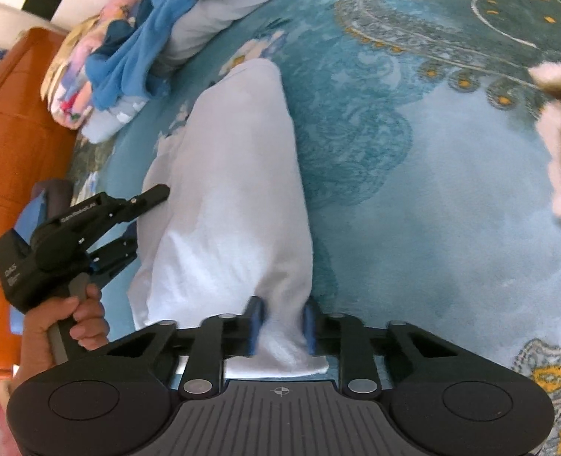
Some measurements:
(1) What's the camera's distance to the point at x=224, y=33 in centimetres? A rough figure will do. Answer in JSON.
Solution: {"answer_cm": 34}
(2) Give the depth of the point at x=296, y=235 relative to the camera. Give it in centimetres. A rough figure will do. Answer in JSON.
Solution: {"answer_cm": 15}
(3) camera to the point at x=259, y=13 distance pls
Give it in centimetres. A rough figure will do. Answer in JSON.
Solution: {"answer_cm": 30}
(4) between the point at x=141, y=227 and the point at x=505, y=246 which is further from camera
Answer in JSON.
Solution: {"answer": "point at x=141, y=227"}
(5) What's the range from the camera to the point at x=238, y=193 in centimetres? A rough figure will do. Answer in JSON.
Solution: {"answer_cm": 16}
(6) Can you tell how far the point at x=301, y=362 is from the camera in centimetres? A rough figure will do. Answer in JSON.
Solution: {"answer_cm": 13}
